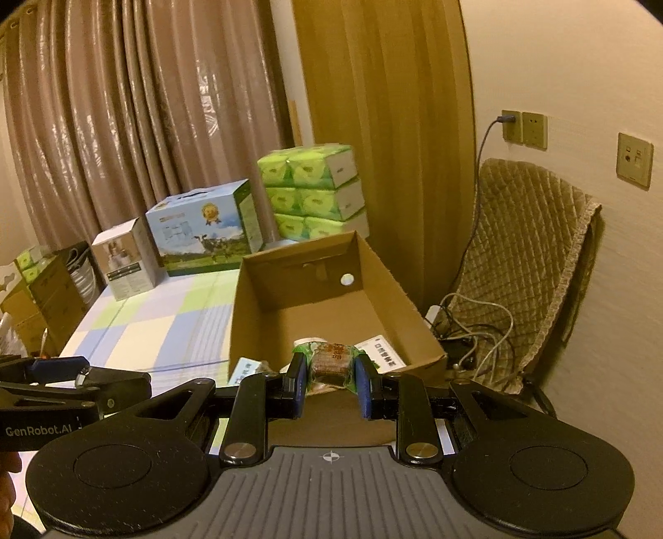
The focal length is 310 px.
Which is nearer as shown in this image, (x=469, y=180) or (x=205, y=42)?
(x=469, y=180)

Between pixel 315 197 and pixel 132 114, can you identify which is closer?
pixel 315 197

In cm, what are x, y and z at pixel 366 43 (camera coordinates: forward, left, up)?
(64.3, -9.3, 65.3)

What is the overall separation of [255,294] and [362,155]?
0.501m

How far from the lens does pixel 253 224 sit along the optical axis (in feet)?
2.606

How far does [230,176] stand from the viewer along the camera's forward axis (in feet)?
4.946

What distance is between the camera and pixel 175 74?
3.928 feet

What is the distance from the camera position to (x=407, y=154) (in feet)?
2.730

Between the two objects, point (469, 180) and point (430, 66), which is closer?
point (430, 66)

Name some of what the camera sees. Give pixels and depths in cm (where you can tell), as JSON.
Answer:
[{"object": "small green-wrapped brown snack", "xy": [330, 365], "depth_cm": 13.4}, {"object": "cardboard box", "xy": [378, 285]}]

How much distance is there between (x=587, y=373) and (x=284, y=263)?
77.6 centimetres

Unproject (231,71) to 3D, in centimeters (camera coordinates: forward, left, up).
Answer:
(127.4, 52.2, 112.3)

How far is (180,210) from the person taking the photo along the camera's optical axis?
2.324 ft

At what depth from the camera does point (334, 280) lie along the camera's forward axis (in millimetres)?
602

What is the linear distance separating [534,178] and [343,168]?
0.462m

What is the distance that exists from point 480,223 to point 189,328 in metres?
0.833

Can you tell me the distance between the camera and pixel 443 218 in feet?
3.166

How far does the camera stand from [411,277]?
104.6cm
